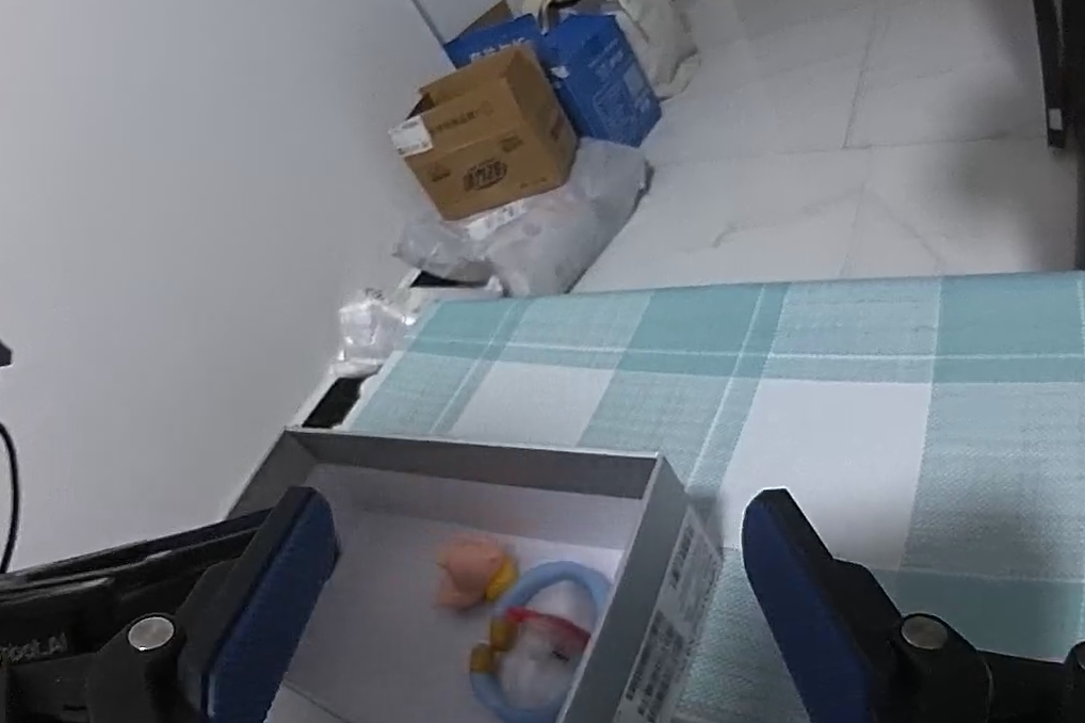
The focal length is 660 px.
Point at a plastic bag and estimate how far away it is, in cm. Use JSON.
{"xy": [543, 241], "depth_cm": 107.9}
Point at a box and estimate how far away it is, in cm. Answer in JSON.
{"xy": [383, 660], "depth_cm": 23.1}
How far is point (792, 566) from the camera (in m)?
0.086
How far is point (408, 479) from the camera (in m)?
0.252
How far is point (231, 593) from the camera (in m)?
0.076
